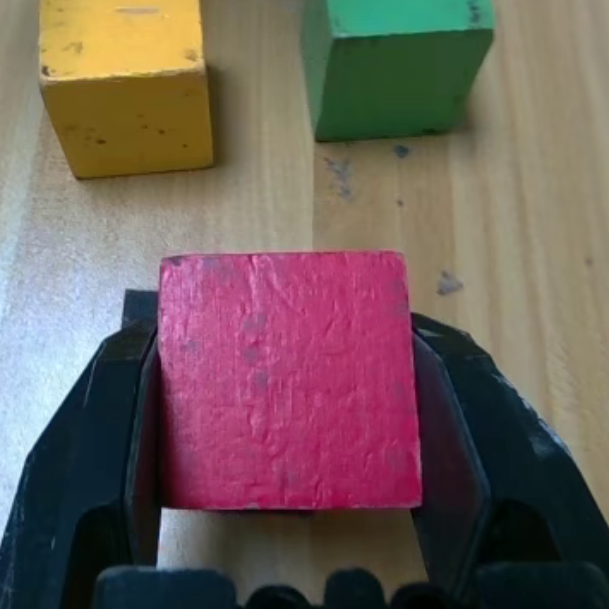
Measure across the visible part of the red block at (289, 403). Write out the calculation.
Real size ≈ 4.0 cm
Edges: (285, 252), (292, 508)
Size in pixels = √((292 - 285)² + (508 - 252)²) = 256 px
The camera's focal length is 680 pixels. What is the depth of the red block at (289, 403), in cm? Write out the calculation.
Distance from the camera = focal length · real size / size in pixels = 680 · 4.0 / 256 = 10.6 cm
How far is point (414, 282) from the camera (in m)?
0.175
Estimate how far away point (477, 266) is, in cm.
17.6
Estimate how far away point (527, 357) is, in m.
0.166
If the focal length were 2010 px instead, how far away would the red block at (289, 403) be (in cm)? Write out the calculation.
Distance from the camera = focal length · real size / size in pixels = 2010 · 4.0 / 256 = 31.4 cm
